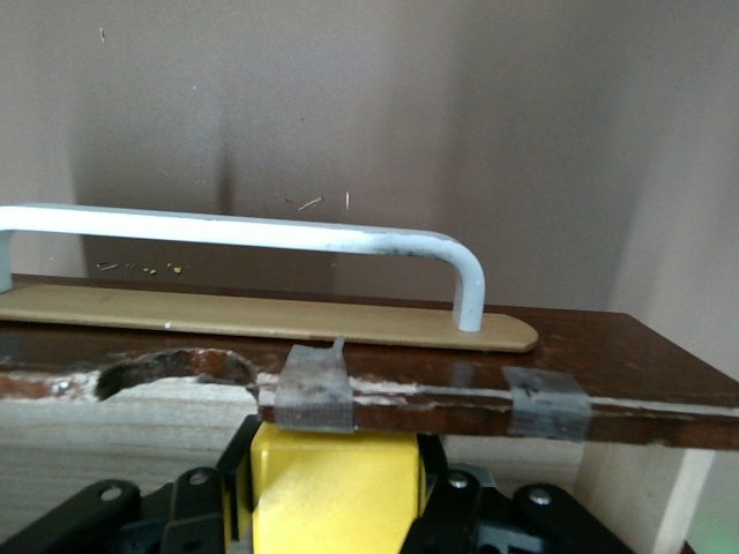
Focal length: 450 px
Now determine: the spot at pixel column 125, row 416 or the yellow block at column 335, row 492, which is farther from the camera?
The spot at pixel column 125, row 416
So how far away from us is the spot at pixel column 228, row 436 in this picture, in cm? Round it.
20 cm
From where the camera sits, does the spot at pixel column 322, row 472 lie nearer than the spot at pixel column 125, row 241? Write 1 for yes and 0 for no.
1
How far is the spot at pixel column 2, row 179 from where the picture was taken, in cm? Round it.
28 cm
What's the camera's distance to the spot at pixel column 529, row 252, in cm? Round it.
30 cm
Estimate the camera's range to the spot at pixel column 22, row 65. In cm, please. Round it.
26 cm
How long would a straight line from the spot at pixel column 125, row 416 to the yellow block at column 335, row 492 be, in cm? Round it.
11 cm
